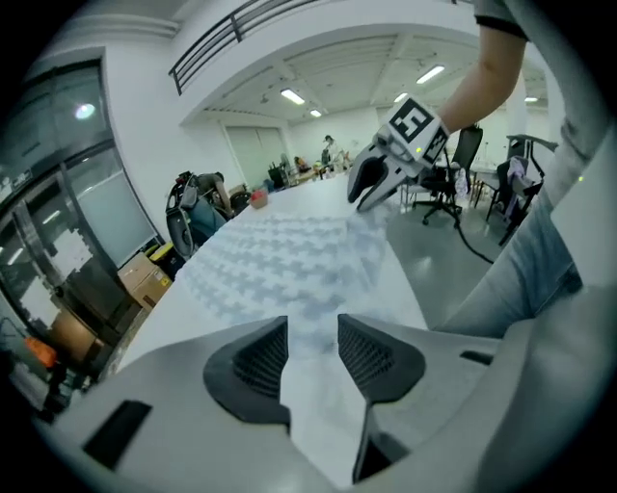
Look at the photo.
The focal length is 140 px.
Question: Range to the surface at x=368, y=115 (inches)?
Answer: 189 inches

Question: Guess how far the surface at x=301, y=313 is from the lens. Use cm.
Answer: 18 centimetres

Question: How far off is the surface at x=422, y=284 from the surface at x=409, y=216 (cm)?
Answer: 100 centimetres

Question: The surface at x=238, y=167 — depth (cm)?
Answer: 331 centimetres

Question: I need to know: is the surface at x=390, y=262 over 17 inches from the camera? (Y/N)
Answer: N

